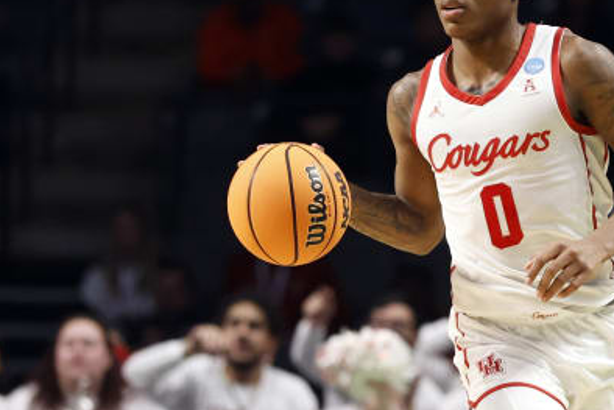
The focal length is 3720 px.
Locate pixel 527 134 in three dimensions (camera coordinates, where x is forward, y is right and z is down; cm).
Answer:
(980, 58, -18)

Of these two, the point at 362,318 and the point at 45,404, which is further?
the point at 362,318

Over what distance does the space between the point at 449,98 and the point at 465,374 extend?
30.1 inches

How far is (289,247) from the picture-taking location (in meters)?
10.1

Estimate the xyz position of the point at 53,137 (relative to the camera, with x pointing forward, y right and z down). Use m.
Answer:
(25.06, -1.71, -0.45)

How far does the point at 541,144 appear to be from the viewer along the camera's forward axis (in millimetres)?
9812

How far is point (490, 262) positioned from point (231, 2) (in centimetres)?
1388

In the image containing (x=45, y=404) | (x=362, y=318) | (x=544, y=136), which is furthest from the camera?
(x=362, y=318)

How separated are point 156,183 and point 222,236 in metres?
1.99

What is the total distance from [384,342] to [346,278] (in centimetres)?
585

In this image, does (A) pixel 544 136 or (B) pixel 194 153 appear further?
(B) pixel 194 153

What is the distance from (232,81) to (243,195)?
1314 cm

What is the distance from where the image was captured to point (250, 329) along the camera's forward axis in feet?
55.7

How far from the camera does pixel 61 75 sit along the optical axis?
25798 mm

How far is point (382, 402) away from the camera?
15.6 metres

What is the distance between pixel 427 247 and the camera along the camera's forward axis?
10691 millimetres

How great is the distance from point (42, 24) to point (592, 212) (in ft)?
54.0

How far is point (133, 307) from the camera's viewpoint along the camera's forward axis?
20.8m

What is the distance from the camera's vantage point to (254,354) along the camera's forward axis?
17.0 metres

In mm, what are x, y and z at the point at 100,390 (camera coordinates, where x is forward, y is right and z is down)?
(16837, -934, 839)

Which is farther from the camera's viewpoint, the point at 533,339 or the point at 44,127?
the point at 44,127

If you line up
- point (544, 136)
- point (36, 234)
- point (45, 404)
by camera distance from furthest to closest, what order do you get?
point (36, 234) → point (45, 404) → point (544, 136)

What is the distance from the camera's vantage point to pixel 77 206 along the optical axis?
2436 centimetres
